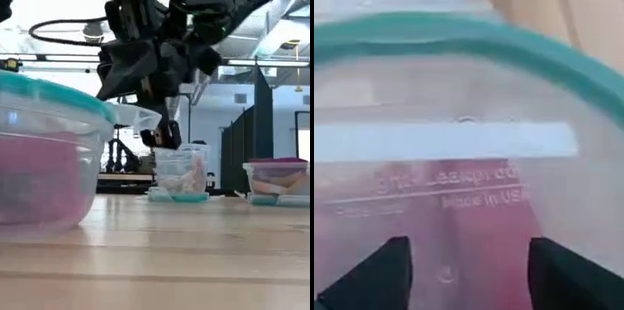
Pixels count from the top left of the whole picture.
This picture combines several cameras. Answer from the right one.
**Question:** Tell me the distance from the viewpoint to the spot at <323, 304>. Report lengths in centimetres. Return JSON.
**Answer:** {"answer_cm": 6.9}

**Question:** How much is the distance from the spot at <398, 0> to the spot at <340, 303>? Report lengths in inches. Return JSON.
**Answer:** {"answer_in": 8.1}

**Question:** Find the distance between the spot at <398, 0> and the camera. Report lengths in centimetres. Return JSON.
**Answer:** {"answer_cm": 24.7}

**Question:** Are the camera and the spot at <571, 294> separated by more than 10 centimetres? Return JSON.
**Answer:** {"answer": false}

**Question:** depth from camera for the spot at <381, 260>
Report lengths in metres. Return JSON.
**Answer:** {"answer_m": 0.089}

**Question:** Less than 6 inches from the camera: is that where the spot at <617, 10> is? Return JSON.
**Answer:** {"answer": false}

